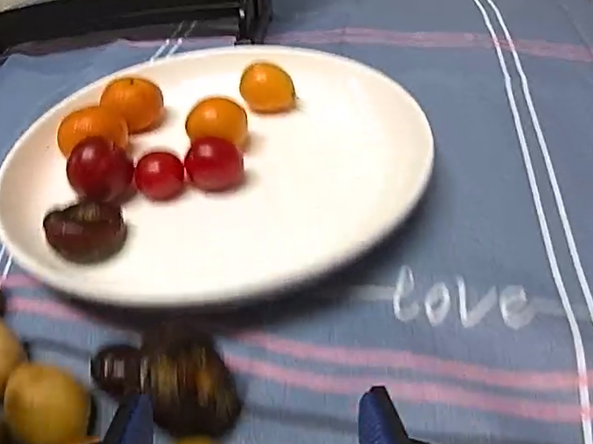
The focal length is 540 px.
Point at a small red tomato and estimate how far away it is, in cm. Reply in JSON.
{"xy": [210, 162], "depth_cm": 29.1}
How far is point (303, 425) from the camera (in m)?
0.20
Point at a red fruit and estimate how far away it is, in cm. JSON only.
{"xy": [157, 170], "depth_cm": 29.2}
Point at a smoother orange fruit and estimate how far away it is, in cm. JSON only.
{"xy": [84, 123], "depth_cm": 31.1}
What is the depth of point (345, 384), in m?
0.21
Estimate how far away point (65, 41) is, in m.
0.54
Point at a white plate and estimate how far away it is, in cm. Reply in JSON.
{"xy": [336, 170], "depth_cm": 30.8}
